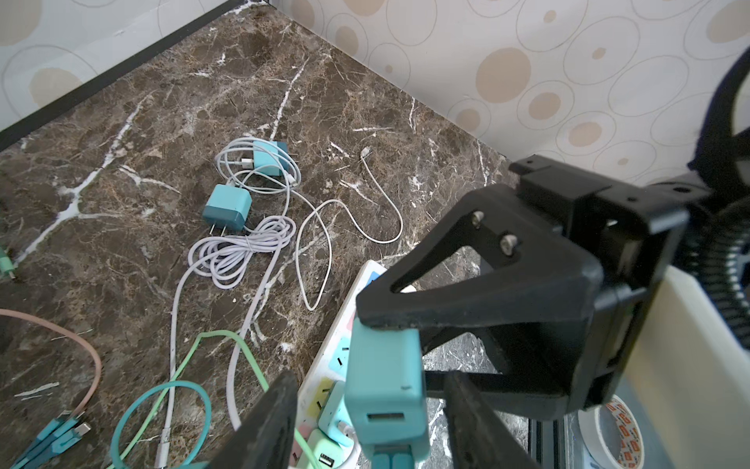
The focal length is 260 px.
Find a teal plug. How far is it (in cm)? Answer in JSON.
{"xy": [230, 201], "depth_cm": 31.2}
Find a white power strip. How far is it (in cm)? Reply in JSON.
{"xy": [326, 372], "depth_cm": 27.6}
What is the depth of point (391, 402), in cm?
8.3
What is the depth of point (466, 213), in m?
0.122
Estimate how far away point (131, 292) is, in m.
0.269
